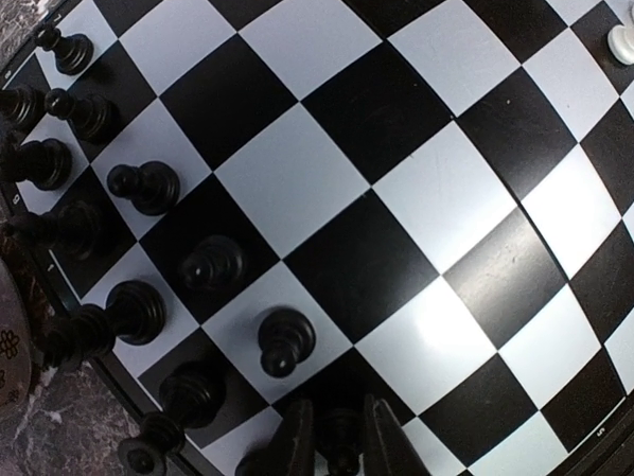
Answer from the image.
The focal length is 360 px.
the square black-framed chessboard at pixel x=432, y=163 less than 0.04 m from the end effector fingertips

No.

What 3D move, in the hand's own frame, puts the fingertips on the tiny black pawn at pixel x=74, y=51? [metres]

left by 0.089, up by 0.102, forward by 0.044

